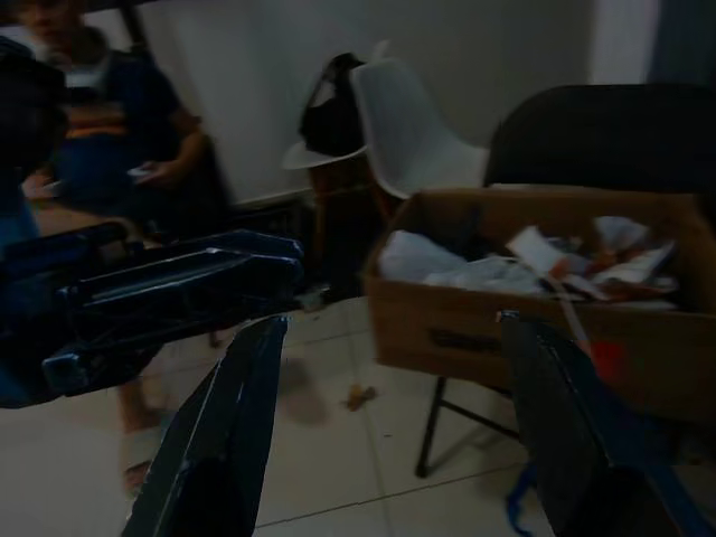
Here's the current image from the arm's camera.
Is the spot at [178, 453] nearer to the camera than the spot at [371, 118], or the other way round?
the spot at [178, 453]
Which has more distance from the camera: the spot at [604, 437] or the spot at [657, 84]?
the spot at [657, 84]
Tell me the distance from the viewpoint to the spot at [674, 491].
6.0 centimeters
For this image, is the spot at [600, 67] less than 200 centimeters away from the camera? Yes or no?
yes
